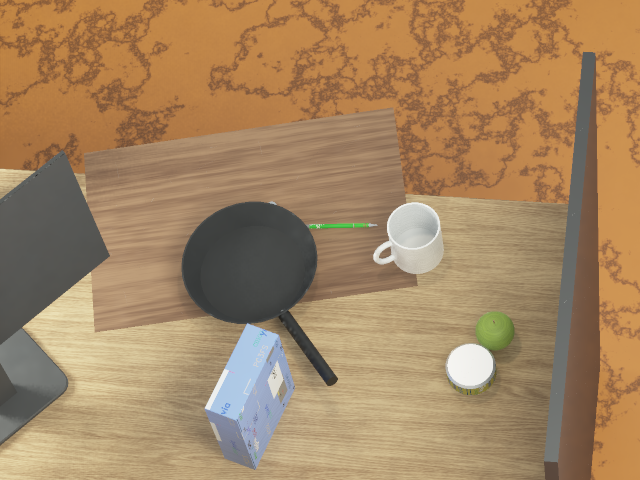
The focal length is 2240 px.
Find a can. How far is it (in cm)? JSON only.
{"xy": [470, 369], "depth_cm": 378.1}
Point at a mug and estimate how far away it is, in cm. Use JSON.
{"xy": [413, 239], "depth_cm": 394.2}
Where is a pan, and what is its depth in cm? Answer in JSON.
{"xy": [254, 269], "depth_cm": 395.1}
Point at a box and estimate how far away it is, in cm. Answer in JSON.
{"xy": [250, 396], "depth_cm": 361.8}
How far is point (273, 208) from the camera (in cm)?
396.2
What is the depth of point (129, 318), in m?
3.94
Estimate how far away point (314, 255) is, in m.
3.91
